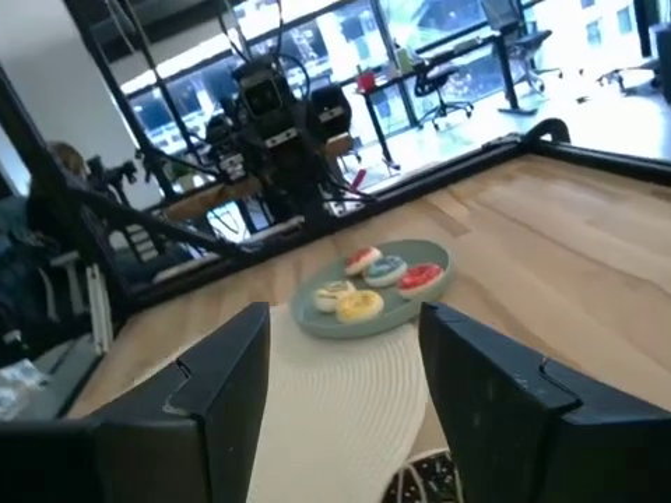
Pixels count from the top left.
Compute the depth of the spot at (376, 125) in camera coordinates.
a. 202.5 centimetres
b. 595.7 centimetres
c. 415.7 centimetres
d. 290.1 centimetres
c
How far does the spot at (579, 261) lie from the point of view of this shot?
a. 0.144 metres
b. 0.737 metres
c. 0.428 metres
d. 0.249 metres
c
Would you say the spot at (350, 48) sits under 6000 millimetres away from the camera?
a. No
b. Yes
b
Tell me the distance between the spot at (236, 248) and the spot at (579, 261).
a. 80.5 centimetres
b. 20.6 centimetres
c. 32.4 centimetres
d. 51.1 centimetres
d
